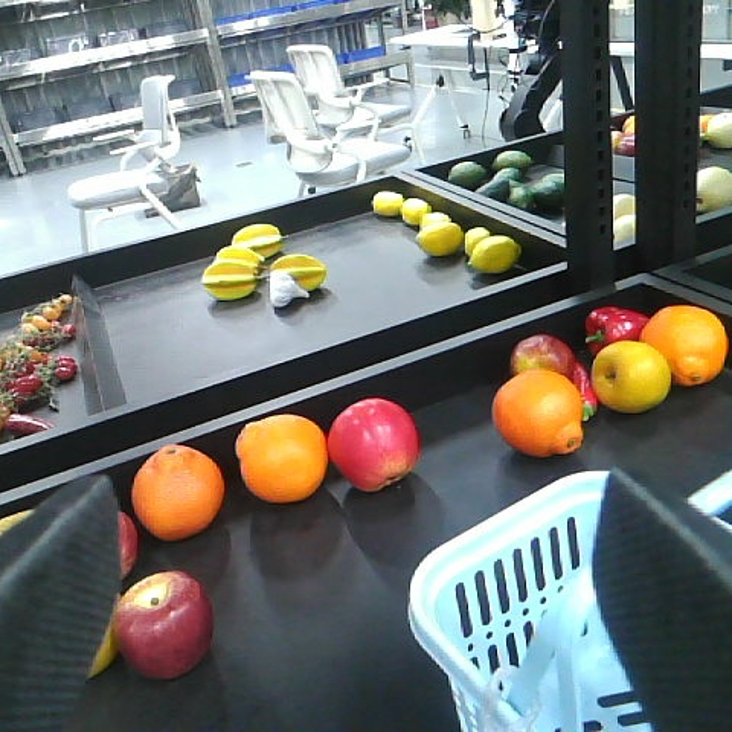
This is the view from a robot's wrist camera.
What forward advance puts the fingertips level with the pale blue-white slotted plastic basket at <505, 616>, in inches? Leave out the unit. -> 12.2
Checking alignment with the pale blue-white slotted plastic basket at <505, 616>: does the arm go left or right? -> right
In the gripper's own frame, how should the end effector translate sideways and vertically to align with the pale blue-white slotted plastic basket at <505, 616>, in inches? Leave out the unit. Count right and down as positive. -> 4.1, 11.9
